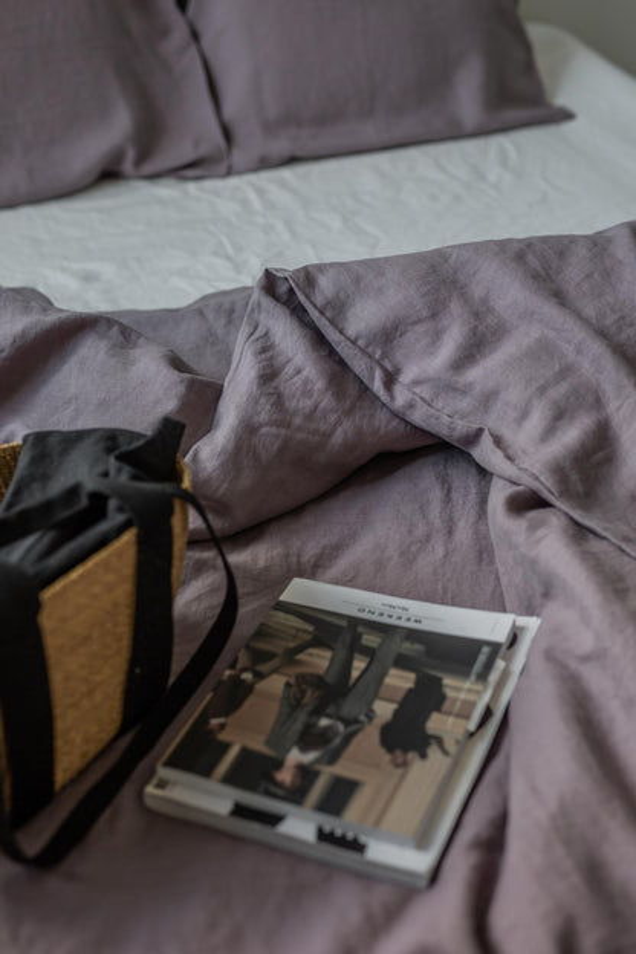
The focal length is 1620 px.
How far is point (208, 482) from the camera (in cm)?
129.3
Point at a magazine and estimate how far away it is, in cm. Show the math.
Location: (349, 726)
Edge pixels: (150, 806), (538, 623)
Apparent size = sqrt((538 - 150)**2 + (806 - 623)**2) = 429 px
Physical size ~ 29.0 cm
Distance = focal length * physical size / apparent size = 1620 * 29.0 / 429 = 109.5 cm
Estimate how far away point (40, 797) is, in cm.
105.5
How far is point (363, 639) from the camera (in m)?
1.17
